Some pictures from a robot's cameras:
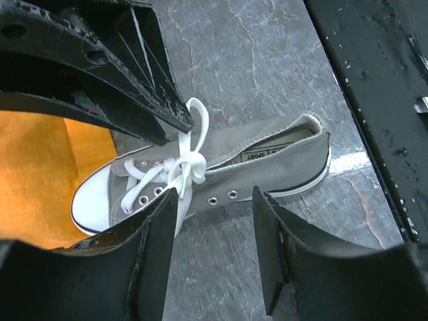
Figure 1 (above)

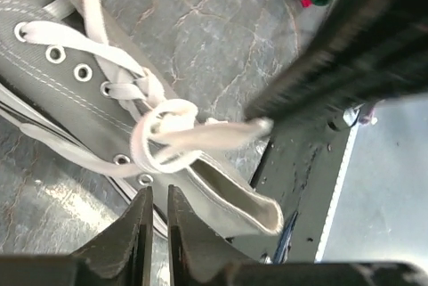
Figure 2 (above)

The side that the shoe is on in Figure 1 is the right.
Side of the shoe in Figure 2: left.
